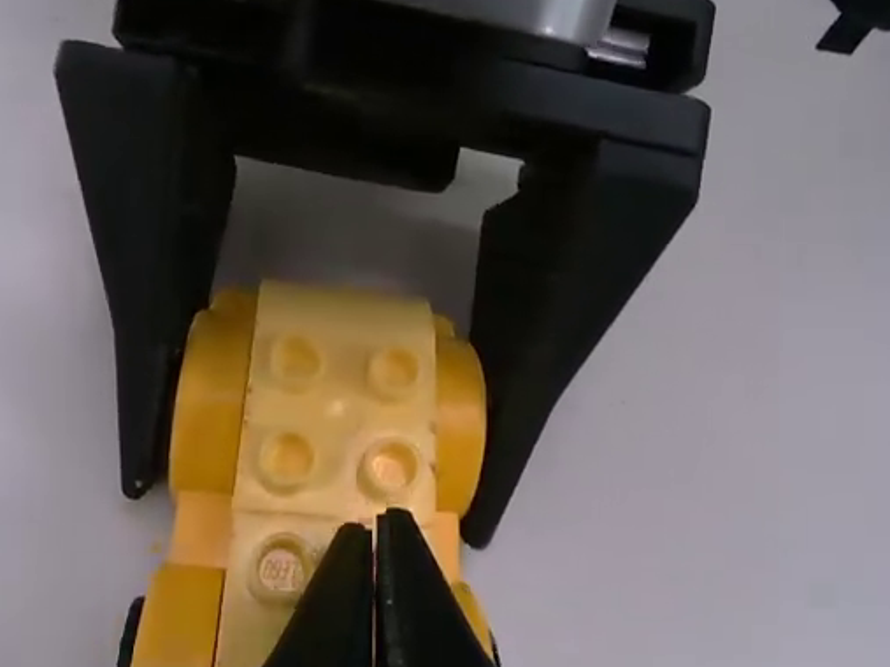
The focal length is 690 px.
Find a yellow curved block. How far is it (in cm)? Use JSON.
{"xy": [172, 655], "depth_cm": 9.6}
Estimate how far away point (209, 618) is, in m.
0.101
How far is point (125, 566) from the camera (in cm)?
12.8
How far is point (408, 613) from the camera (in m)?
0.066
